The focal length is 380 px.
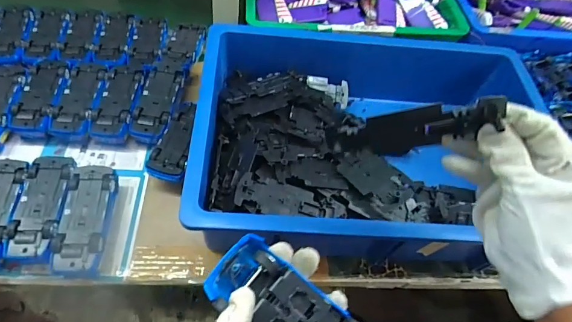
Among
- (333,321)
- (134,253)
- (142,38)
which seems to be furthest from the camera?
(142,38)

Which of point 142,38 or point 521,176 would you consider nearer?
point 521,176

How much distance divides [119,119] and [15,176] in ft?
0.46

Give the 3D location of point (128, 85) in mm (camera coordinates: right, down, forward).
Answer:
(-229, -110, 534)

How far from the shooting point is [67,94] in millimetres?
515

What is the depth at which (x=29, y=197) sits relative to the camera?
42.1 centimetres

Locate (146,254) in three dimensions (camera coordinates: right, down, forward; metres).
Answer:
(-0.167, 0.111, 0.439)

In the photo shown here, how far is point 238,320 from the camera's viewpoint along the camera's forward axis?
0.726ft

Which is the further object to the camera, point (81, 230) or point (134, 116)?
point (134, 116)

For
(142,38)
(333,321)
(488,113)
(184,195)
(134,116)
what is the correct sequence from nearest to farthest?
(333,321), (488,113), (184,195), (134,116), (142,38)

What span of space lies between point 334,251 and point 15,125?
0.45m

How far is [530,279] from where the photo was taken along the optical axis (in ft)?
0.90

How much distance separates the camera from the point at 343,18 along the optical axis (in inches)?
25.16

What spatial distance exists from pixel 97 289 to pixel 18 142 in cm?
23.4

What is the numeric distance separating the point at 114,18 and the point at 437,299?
115.7cm

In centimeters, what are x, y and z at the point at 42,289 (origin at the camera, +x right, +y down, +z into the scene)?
(-33.0, 17.5, 48.9)

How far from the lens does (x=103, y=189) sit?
1.425 feet

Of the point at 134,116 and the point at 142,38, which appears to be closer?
the point at 134,116

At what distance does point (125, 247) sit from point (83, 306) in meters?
0.15

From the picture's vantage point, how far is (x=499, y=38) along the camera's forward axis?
66.1cm

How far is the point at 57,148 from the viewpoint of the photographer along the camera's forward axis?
1.670ft

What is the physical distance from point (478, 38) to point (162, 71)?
533mm

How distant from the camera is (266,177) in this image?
45.4cm
